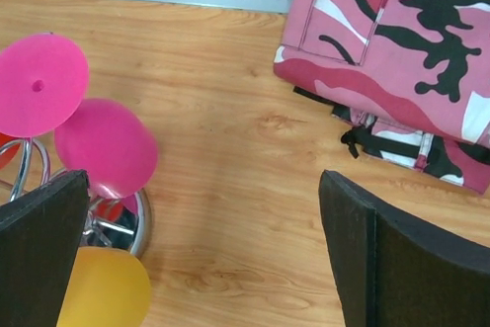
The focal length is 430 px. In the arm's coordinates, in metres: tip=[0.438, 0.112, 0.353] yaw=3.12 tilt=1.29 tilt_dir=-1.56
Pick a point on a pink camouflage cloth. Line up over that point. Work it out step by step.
Pink camouflage cloth: at (425, 45)
Going straight down, the gripper lands at: (254, 269)
Error right in the picture ≈ 0.183 m
Error up in the picture ≈ 0.202 m
Picture right, in the arm's axes = (cos(yaw), sin(yaw)) = (cos(3.12), sin(3.12)) = (-1.000, 0.022)
Picture up, in the arm's axes = (-sin(yaw), cos(yaw)) = (-0.022, -1.000)
Move = error right × picture right + error up × picture up = 0.183 × (-1.000, 0.022) + 0.202 × (-0.022, -1.000) = (-0.187, -0.198) m
Target = tip + move = (0.438, 0.112) + (-0.187, -0.198) = (0.251, -0.086) m
Distance to move = √((-0.187)² + (-0.198)²) = 0.272 m
Lined up to begin with (within 0.02 m)? 0.272 ≥ 0.02, so no
